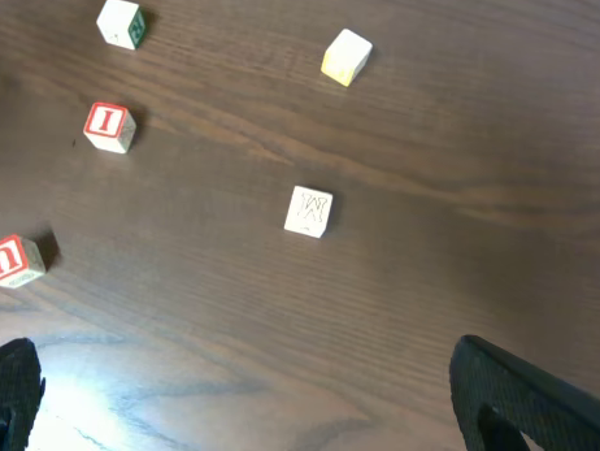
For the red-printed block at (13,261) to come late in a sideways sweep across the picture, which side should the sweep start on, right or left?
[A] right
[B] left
A
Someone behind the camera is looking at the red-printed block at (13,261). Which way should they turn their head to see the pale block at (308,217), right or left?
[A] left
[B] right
B
